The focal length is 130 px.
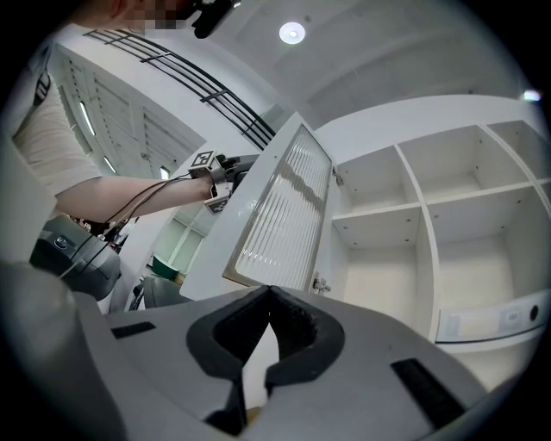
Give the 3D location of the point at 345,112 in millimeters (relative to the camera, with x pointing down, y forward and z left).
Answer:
(-3136, 2870, -2029)

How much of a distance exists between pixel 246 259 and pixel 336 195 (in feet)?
1.414

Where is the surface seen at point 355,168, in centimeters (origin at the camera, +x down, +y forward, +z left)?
(-24.3, 52.9, -37.3)

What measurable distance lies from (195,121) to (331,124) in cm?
187.7

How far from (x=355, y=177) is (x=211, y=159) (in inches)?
24.56

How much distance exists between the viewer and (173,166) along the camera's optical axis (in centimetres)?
213.7

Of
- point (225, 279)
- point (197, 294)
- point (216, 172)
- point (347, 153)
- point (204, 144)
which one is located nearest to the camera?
point (197, 294)

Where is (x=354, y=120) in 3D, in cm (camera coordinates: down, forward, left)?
(-123.5, 122.4, -97.7)

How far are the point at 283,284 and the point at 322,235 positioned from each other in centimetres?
18.4

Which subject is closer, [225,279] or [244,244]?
[225,279]

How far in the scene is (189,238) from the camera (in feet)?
17.131

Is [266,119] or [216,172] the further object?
[266,119]

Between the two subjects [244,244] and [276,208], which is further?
[276,208]

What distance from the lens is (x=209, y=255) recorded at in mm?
171

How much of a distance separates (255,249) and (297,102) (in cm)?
414.0

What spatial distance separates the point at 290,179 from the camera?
0.312 metres

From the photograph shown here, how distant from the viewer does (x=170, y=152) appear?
5.944 ft

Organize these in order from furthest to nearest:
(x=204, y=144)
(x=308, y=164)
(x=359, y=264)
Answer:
(x=204, y=144) → (x=359, y=264) → (x=308, y=164)

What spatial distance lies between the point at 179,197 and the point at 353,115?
2171 millimetres

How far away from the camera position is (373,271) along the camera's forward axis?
0.408 m

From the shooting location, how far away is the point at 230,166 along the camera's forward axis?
277 mm

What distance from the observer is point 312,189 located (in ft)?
1.214

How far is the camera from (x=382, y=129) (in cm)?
78.3
